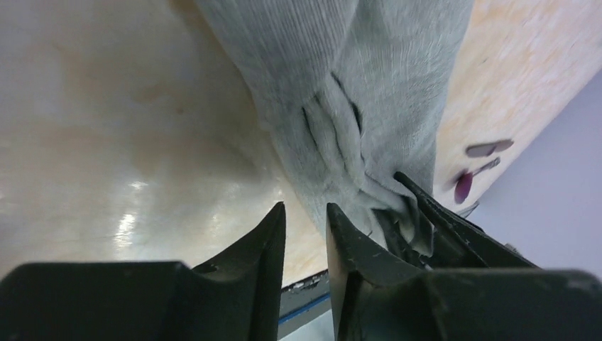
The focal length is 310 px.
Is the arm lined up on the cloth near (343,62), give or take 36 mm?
No.
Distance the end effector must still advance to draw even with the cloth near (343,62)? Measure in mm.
26 mm.
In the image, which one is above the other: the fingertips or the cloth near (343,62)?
The cloth near (343,62).
